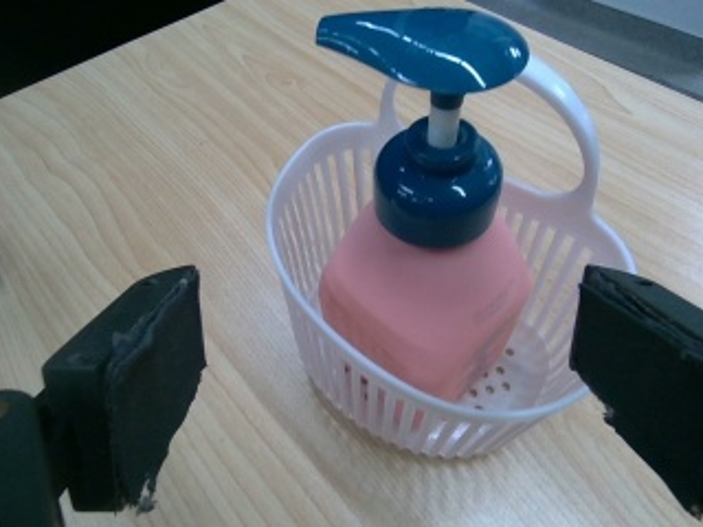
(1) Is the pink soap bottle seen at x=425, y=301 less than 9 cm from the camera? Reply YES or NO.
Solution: NO.
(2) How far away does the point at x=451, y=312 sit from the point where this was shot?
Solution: Its depth is about 15.4 cm.
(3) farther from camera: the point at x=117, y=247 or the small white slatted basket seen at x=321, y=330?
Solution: The point at x=117, y=247 is more distant.
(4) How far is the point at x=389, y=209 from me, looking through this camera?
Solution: Depth: 14.0 cm.
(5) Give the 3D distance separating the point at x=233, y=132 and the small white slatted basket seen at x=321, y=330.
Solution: Close to 25.2 cm.
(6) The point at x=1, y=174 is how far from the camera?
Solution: Approximately 34.9 cm.
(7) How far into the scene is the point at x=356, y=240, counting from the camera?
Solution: About 16.8 cm from the camera.
